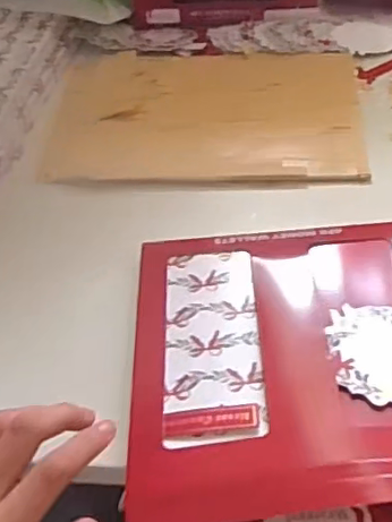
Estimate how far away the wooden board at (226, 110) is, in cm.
58.1
